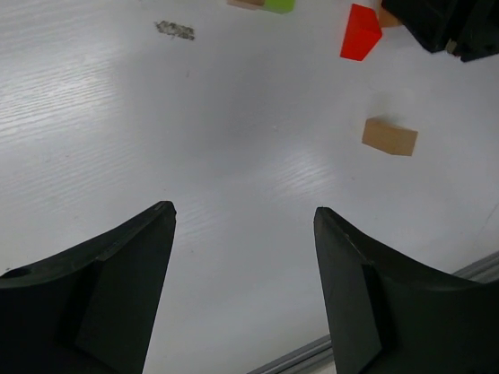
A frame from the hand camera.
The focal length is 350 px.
[request] Treating the image as a 2D array with row 0 at the bottom, is the small tan cube seen at (383, 136) in a higher-numbered row than the red cube seen at (363, 34)?
[reply] No.
[request] Would turning the camera left reduce the error in centring the red cube seen at (363, 34)?
[reply] No.
